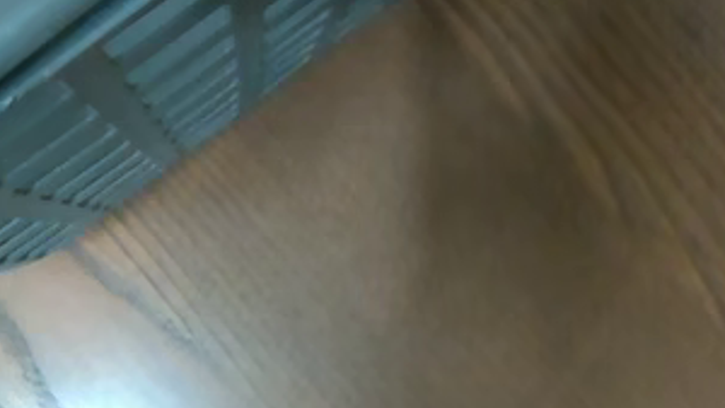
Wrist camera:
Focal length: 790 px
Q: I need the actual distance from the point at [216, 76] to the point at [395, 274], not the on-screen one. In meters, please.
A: Straight line: 0.164m.
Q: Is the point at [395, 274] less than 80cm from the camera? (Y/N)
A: Y
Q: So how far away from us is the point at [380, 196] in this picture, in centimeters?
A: 36.9cm or so.
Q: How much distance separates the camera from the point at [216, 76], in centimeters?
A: The point at [216, 76] sits about 22.8cm away.
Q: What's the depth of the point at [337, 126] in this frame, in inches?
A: Roughly 14.6in.
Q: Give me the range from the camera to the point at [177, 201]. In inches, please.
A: The point at [177, 201] sits about 14.2in away.
